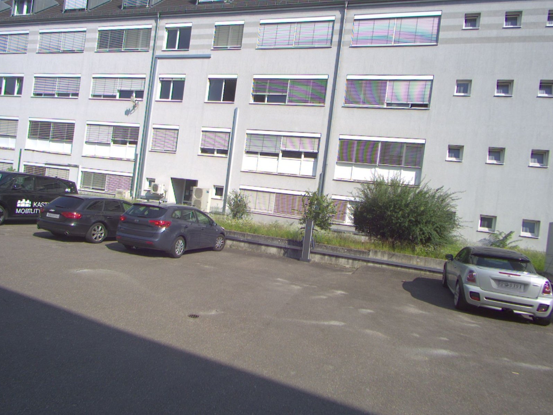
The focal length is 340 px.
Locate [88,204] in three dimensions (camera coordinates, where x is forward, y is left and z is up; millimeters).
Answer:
(10266, 5793, 74)

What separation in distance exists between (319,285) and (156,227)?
4518 mm

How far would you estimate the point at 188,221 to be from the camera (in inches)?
400

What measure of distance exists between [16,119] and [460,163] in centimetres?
2900

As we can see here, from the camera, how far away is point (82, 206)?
992 centimetres

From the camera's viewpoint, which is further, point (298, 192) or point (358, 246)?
point (298, 192)

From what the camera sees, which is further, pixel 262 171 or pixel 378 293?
pixel 262 171

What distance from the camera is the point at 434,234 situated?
477 inches

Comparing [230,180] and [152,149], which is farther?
[152,149]

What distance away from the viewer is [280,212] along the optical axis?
61.8 feet

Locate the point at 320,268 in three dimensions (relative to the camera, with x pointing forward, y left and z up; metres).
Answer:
(11.12, -1.43, -1.92)

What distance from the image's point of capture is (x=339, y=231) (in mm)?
14773

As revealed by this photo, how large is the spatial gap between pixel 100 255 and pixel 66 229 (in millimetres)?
1986

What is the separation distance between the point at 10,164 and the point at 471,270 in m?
29.4

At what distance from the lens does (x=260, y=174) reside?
756 inches

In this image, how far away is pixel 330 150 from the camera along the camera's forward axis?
18.3m

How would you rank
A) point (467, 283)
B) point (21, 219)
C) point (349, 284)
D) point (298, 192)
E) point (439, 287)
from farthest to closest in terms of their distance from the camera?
point (298, 192) > point (21, 219) > point (439, 287) > point (349, 284) > point (467, 283)

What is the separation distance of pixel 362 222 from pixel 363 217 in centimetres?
34

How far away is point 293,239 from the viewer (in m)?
13.5

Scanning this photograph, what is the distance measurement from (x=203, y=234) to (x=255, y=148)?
31.2 feet

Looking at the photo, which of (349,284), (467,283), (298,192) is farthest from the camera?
(298,192)

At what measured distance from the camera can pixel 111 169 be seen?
21822 mm

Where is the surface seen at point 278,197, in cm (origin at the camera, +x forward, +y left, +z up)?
(1907, -8, 53)
